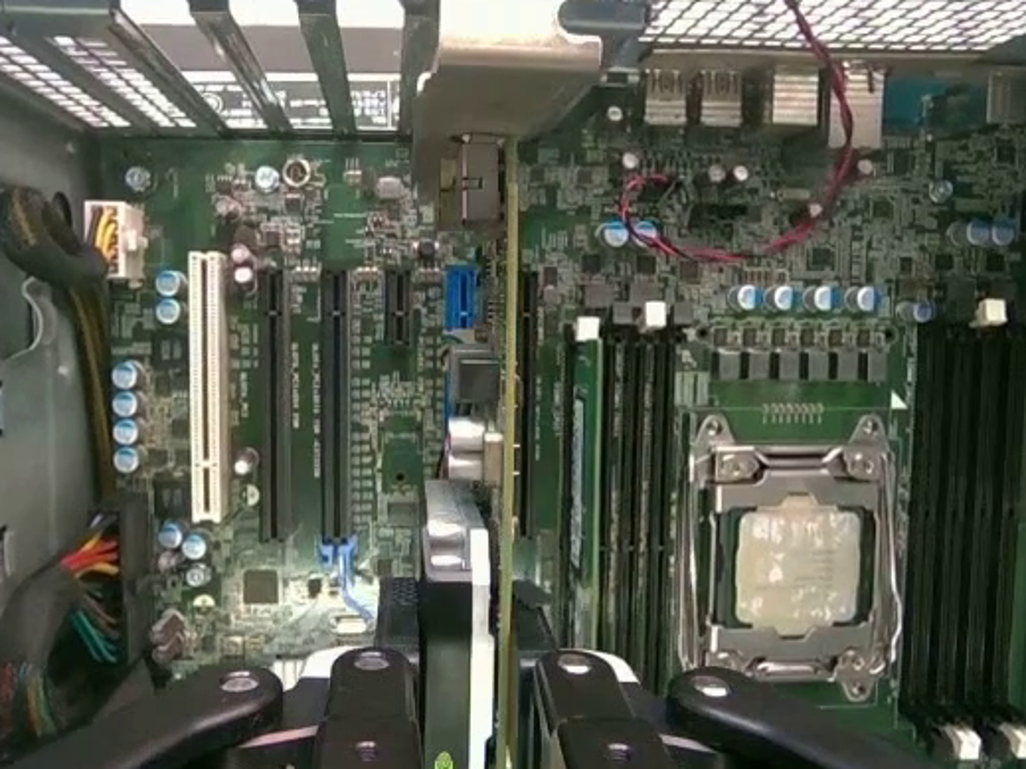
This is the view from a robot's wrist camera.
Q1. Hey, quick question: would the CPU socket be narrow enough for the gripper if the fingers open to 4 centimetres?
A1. Nope.

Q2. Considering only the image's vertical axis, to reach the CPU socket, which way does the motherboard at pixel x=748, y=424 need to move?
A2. Down.

